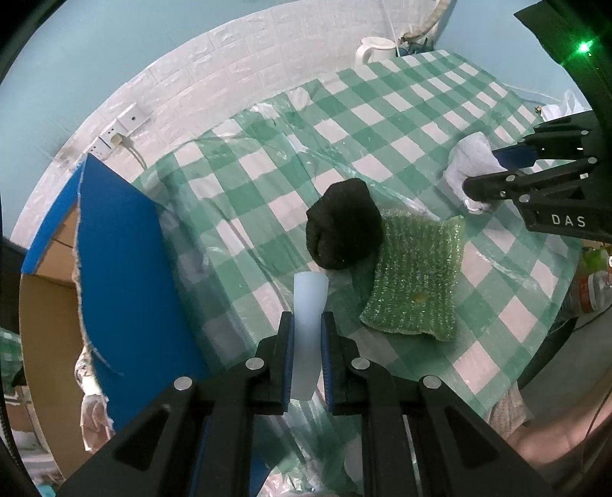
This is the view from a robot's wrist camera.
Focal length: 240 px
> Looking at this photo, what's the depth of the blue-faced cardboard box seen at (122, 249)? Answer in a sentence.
The depth is 14cm.
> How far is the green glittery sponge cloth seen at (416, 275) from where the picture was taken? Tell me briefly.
Depth: 16cm.
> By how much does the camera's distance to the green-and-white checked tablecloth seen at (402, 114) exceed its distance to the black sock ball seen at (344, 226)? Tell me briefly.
Just about 9cm.
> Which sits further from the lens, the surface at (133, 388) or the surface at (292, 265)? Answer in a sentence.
The surface at (292, 265) is deeper.
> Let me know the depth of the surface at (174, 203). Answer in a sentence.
It's about 21cm away.
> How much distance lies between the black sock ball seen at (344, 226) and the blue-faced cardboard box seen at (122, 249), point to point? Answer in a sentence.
The distance is about 16cm.
